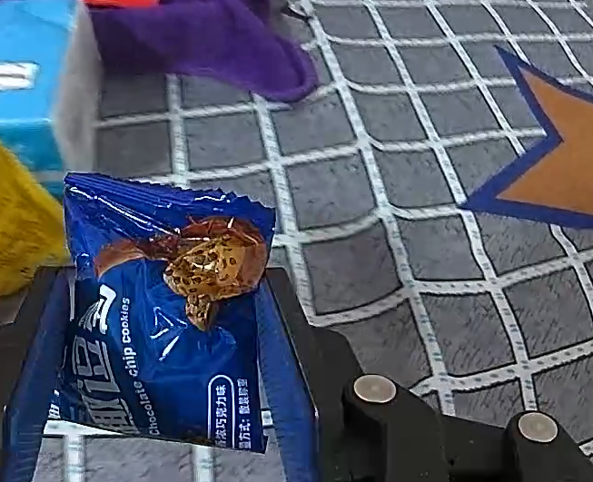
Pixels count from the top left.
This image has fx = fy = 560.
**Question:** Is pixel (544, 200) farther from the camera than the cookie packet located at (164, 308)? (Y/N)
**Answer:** Y

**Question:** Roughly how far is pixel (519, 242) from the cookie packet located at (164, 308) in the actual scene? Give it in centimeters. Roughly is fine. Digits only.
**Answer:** 17

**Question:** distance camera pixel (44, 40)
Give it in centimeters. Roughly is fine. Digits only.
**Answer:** 20

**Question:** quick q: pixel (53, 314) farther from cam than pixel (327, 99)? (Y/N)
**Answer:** N

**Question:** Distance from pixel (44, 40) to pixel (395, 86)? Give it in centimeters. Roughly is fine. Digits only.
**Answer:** 18

